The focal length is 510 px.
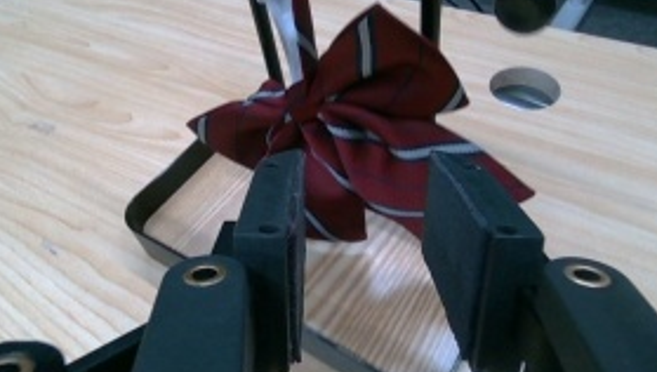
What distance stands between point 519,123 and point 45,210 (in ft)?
1.066

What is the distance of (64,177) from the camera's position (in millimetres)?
359

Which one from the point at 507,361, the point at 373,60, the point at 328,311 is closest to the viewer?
the point at 507,361

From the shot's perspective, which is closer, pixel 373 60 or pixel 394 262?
pixel 373 60

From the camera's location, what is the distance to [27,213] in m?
0.340

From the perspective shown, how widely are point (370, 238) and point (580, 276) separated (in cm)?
21.9

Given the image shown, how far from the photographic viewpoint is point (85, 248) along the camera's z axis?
1.035ft

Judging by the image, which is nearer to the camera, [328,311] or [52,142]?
[328,311]

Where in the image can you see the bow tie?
(368, 114)

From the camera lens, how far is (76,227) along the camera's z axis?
0.328 meters

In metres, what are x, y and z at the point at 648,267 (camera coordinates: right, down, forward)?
(0.170, 0.043, 0.272)

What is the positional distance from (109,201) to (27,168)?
0.271 feet

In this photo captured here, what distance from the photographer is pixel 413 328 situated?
25.4 centimetres

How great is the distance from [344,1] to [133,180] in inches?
10.14

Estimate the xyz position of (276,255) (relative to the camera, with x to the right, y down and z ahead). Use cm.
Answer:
(-0.7, 1.0, 7.4)

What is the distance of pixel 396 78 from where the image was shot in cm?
19.1

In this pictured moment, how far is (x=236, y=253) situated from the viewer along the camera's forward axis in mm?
75

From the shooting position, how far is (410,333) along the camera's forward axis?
9.95 inches
